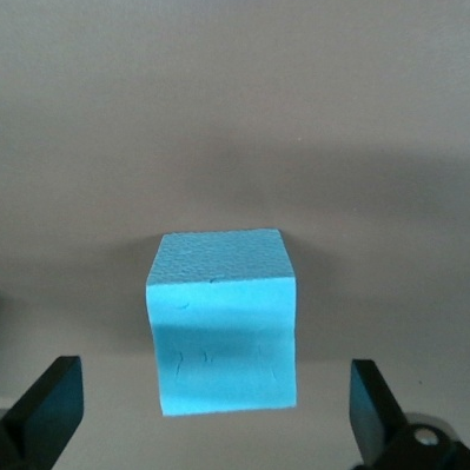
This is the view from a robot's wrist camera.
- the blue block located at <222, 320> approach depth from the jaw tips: 0.020 m
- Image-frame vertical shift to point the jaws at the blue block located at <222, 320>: up
